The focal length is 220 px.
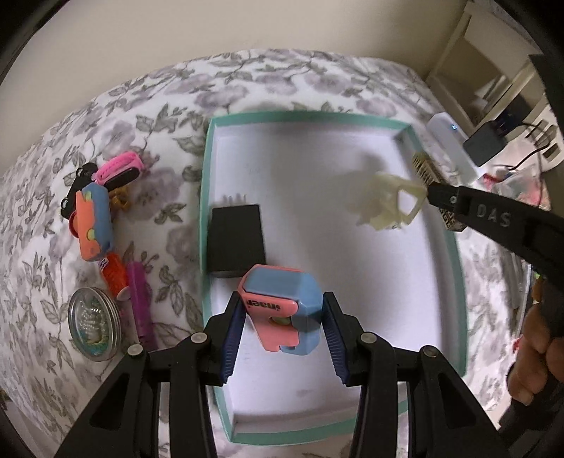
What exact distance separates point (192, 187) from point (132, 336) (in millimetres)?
156

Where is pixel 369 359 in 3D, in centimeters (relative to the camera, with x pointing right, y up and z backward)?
(3.2, -4.3, -6.6)

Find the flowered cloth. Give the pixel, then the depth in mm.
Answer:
(282, 74), 248 mm

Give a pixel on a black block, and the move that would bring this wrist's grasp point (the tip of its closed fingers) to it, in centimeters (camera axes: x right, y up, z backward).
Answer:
[237, 242], offset (-3.1, 3.5, -2.0)

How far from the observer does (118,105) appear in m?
0.229

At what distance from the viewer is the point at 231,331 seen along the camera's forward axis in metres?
0.085

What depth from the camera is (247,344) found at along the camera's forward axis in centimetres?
15.7

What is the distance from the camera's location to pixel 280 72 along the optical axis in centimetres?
24.9

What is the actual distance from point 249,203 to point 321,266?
8.4 centimetres

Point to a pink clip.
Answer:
(120, 169)

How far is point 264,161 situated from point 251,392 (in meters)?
0.211

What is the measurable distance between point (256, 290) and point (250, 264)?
0.165ft

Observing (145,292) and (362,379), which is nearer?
(362,379)

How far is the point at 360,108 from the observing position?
0.779 feet

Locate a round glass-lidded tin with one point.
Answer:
[93,320]

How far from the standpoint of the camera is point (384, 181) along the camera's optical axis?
17.0 centimetres

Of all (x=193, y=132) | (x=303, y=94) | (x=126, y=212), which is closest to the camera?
(x=126, y=212)

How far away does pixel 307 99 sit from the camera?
0.234 m

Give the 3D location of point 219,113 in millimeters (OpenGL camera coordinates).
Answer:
(-74, 154, -219)

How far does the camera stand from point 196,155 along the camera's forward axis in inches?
7.99

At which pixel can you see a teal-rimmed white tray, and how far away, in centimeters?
(208, 169), 17.3 centimeters

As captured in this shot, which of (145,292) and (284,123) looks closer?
(145,292)

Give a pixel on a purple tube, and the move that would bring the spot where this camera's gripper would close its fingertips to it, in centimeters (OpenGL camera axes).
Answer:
(139, 298), offset (-12.0, -1.3, -2.0)
